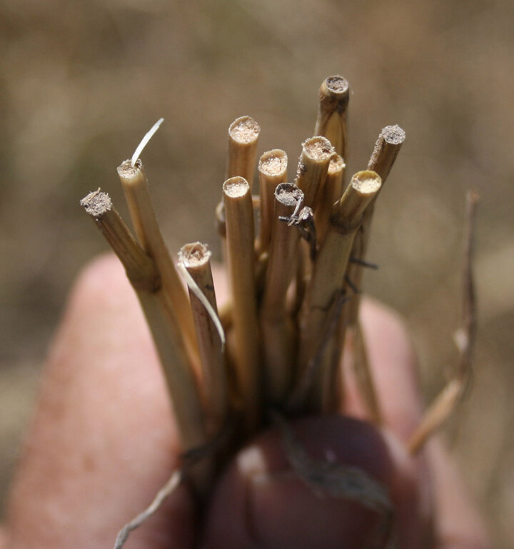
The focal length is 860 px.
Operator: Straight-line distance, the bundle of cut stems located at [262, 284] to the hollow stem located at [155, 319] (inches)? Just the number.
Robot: 0.5
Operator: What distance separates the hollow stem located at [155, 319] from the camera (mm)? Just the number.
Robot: 94
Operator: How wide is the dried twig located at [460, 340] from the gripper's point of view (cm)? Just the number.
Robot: 0.2
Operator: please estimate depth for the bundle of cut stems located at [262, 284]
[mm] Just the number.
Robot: 96
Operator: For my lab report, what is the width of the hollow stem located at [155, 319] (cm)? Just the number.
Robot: 0.3
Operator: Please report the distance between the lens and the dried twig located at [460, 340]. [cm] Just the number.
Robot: 11.3
